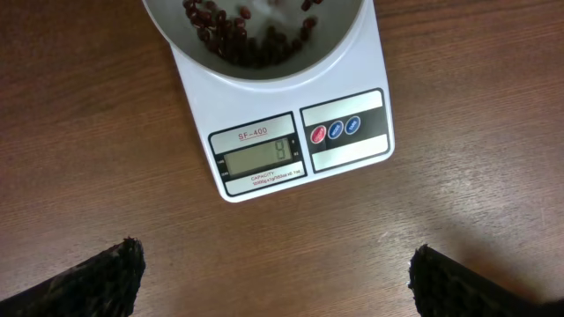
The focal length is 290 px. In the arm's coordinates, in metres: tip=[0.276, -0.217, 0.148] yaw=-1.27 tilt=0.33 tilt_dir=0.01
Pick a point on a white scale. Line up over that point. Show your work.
White scale: pixel (294, 132)
Spot straight below the gripper: (264, 176)
Error right in the image ≈ 0.024 m
Error up in the image ≈ 0.036 m
Image right, in the arm's axes = (cos(yaw), sin(yaw)) = (cos(-1.27), sin(-1.27)) = (0.296, -0.955)
Image up, in the arm's axes = (-sin(yaw), cos(yaw)) = (0.955, 0.296)
Move = error right × image right + error up × image up = 0.024 × (0.296, -0.955) + 0.036 × (0.955, 0.296) = (0.041, -0.012) m
Target = tip + move = (0.276, -0.217) + (0.041, -0.012) = (0.317, -0.229) m
Length of the move = √(0.041² + (-0.012)²) = 0.043 m
Lined up to begin with (within 0.02 m)? 0.043 ≥ 0.02, so no
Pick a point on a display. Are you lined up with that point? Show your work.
Display: pixel (270, 153)
Spot straight below the gripper: (264, 176)
Error right in the image ≈ 0.005 m
Error up in the image ≈ 0.018 m
Image right, in the arm's axes = (cos(yaw), sin(yaw)) = (cos(-1.27), sin(-1.27)) = (0.296, -0.955)
Image up, in the arm's axes = (-sin(yaw), cos(yaw)) = (0.955, 0.296)
Move = error right × image right + error up × image up = 0.005 × (0.296, -0.955) + 0.018 × (0.955, 0.296) = (0.019, 0.001) m
Target = tip + move = (0.276, -0.217) + (0.019, 0.001) = (0.295, -0.216) m
Length of the move = √(0.019² + 0.001²) = 0.019 m
Lined up (within 0.02 m)? 0.019 < 0.02, so yes
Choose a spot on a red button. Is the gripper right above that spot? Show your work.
Red button: pixel (320, 131)
Spot straight below the gripper: (264, 176)
Error right in the image ≈ 0.045 m
Error up in the image ≈ 0.036 m
Image right, in the arm's axes = (cos(yaw), sin(yaw)) = (cos(-1.27), sin(-1.27)) = (0.296, -0.955)
Image up, in the arm's axes = (-sin(yaw), cos(yaw)) = (0.955, 0.296)
Move = error right × image right + error up × image up = 0.045 × (0.296, -0.955) + 0.036 × (0.955, 0.296) = (0.048, -0.032) m
Target = tip + move = (0.276, -0.217) + (0.048, -0.032) = (0.324, -0.249) m
Length of the move = √(0.048² + (-0.032)²) = 0.058 m
Lined up (within 0.02 m)? 0.058 ≥ 0.02, so no
